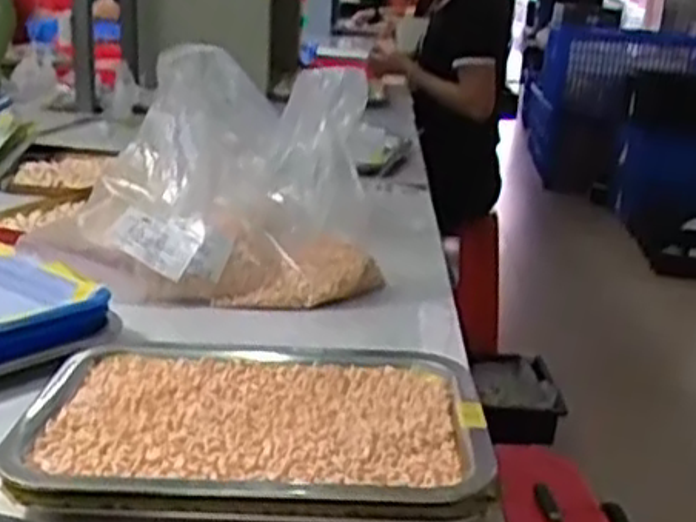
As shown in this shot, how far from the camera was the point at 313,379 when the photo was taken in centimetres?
59.5

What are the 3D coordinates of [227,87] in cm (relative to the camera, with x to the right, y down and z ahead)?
(-11.6, -16.8, 89.2)

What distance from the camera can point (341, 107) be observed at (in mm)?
844

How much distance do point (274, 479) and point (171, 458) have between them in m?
0.060

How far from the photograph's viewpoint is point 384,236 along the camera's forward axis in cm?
95.2

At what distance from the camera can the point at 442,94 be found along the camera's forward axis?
189.2cm

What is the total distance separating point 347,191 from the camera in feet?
2.610

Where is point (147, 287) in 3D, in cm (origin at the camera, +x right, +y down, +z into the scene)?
(-16.8, 2.2, 77.7)

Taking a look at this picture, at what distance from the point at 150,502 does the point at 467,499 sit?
159 mm

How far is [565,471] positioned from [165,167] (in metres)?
0.592

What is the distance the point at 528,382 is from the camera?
197.9 centimetres

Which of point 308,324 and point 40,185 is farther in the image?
point 40,185

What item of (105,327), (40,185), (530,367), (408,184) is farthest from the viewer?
(530,367)

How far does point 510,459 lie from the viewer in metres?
1.040

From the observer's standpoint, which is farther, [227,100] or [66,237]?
[227,100]

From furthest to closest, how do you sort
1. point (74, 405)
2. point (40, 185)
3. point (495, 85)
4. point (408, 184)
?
point (495, 85) > point (408, 184) > point (40, 185) > point (74, 405)

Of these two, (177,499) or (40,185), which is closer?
(177,499)

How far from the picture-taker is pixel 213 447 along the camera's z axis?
1.650ft

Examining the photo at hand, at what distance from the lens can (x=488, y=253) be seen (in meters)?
2.118

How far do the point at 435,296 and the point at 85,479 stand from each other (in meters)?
0.462

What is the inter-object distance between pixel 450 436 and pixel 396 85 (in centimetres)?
154.4

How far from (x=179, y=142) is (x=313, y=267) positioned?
16.7cm

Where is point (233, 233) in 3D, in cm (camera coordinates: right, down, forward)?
(-9.9, -2.4, 79.7)
